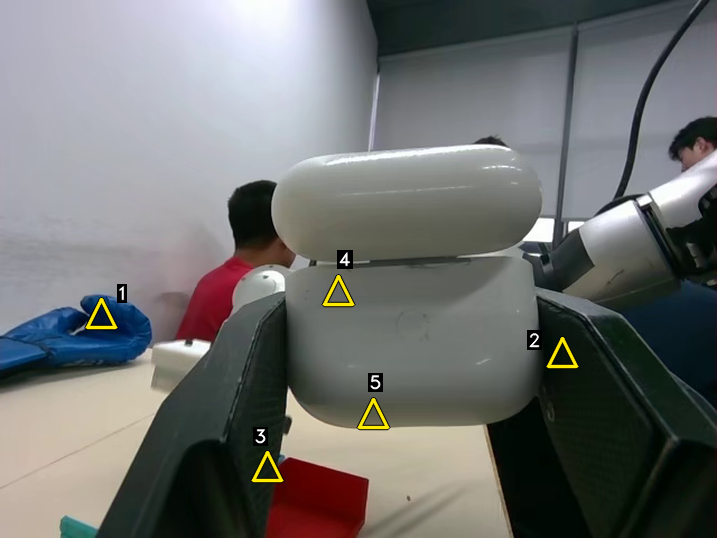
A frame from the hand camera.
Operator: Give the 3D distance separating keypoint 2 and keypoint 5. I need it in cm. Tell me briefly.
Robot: Approximately 3.7 centimetres.
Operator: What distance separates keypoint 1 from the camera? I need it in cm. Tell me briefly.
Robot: 83.5 centimetres or so.
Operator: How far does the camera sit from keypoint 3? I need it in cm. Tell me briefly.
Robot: Approximately 7.3 centimetres.
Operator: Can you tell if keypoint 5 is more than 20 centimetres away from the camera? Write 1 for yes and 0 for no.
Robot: 0
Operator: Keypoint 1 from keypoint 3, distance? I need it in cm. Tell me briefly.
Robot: About 90.1 centimetres, straight-line.
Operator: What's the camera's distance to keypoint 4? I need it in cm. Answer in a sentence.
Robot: I'd say 8.9 centimetres.
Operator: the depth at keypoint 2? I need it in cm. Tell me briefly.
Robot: Somewhere near 8.0 centimetres.
